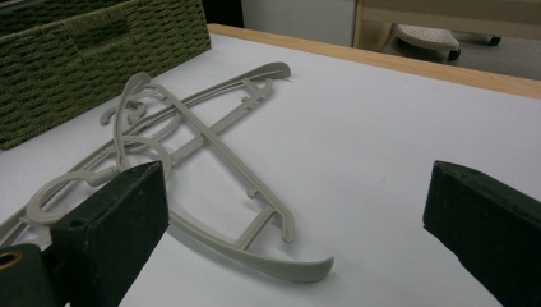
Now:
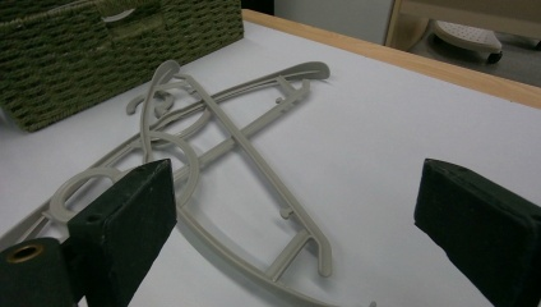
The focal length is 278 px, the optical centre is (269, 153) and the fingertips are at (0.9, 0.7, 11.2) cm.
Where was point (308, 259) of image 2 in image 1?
[274, 232]
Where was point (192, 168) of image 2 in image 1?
[164, 165]
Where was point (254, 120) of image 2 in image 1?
[222, 118]
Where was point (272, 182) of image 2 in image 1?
[239, 169]
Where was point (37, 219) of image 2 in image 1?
[14, 224]
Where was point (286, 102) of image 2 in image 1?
[251, 100]
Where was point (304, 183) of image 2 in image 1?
[269, 167]
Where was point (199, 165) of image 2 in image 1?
[171, 162]
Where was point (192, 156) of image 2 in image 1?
[164, 155]
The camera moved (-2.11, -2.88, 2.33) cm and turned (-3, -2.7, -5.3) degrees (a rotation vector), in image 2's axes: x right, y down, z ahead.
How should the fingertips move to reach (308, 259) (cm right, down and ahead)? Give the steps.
In image 1: (274, 232)
Lens distortion: small
Without the rotation = (274, 232) rotated by (3, 2.7, 5.3) degrees = (280, 217)
Shift in y = 217 - 259 = -42 px
Pixels from centre = 217 - 153 = 64 px
Depth = (focal length * move down - pixels from centre * move ahead) / shift = (278 * (-2.88) - 64 * 2.33) / (-42) = (-800.64 - 149.12) / (-42) = -949.76 / (-42) = 22.6 cm
Right of the camera = (x - centre x) * depth / focal length = (308 - 269) * 22.6 / 278 = 3.2 cm
Down from the camera = (y - centre y) * depth / focal length = (259 - 153) * 22.6 / 278 = 8.6 cm
From the fingertips = (right, down, depth) - fingertips = (3.2, 8.6, 22.6) - (0.9, 0.7, 11.2) = (2.3, 7.9, 11.4) cm
Is that point where the fingertips would close? no
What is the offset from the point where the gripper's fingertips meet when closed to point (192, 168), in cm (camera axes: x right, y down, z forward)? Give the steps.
In image 1: (164, 165)
Lens distortion: small
Without the rotation = (164, 165) rotated by (3, 2.7, 5.3) degrees = (179, 141)
Shift in y = 141 - 168 = -27 px
Pixels from centre = 141 - 153 = -12 px
Depth = (focal length * move down - pixels from centre * move ahead) / shift = (278 * (-2.88) - (-12) * 2.33) / (-27) = (-800.64 - (-27.96)) / (-27) = -772.68 / (-27) = 28.6 cm
Right of the camera = (x - centre x) * depth / focal length = (192 - 269) * 28.6 / 278 = -7.9 cm
Down from the camera = (y - centre y) * depth / focal length = (168 - 153) * 28.6 / 278 = 1.5 cm
From the fingertips = (right, down, depth) - fingertips = (-7.9, 1.5, 28.6) - (0.9, 0.7, 11.2) = (-8.8, 0.8, 17.4) cm
Is that point where the fingertips would close? no
